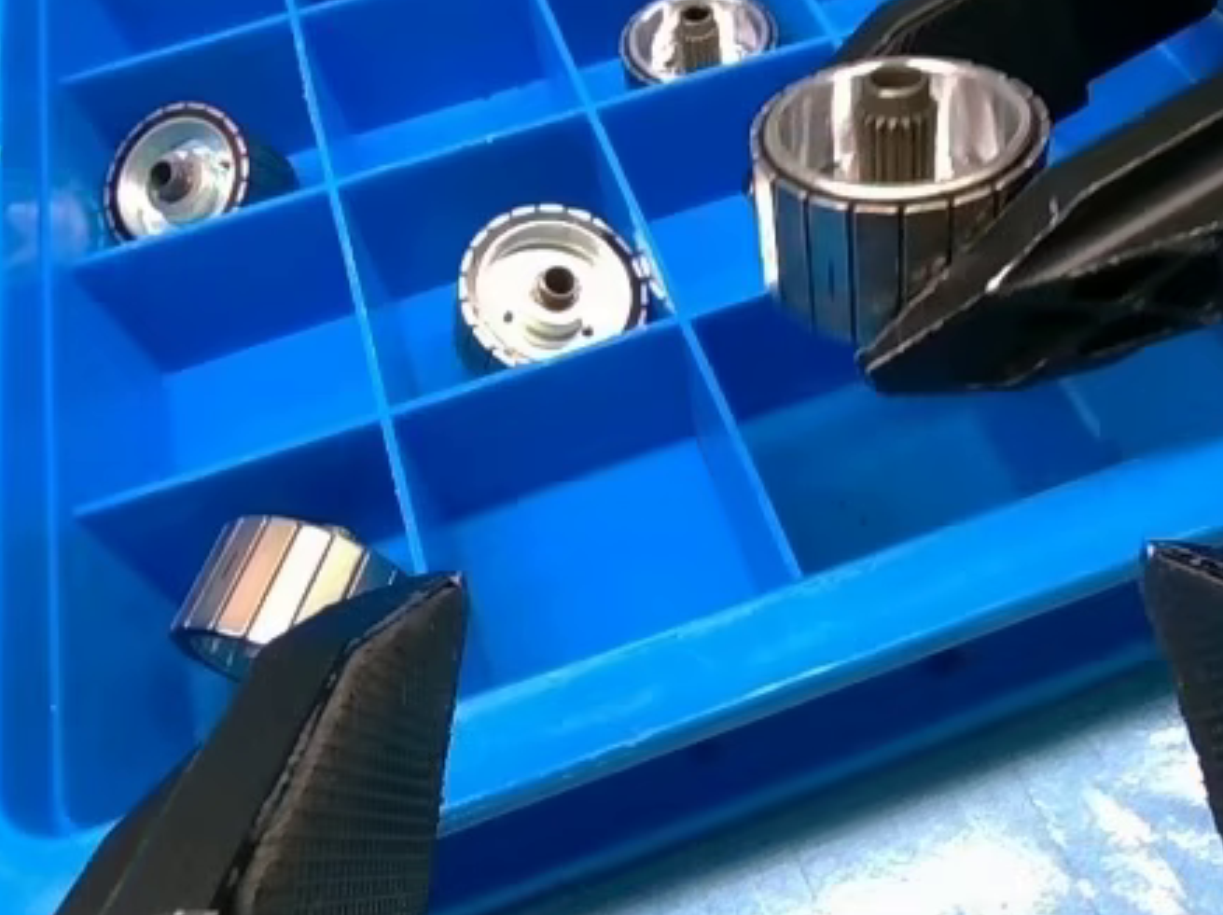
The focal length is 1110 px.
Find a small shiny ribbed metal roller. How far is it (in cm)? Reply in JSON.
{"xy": [896, 186], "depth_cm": 13.8}
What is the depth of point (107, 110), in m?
0.219
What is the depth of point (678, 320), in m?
0.182
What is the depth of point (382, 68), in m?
0.243
